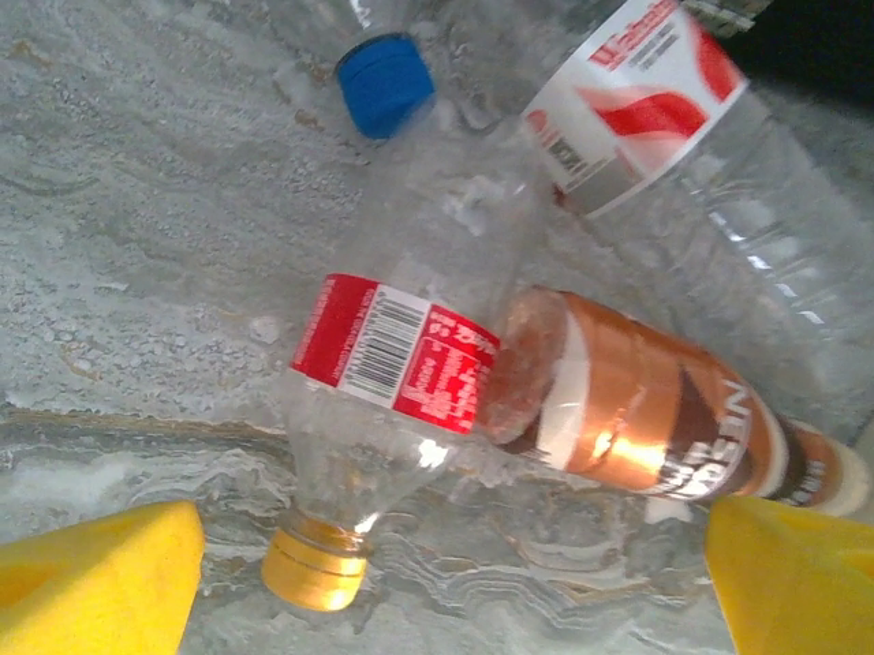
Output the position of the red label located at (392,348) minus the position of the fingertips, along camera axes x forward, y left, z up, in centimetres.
(5.3, 1.5, 2.9)
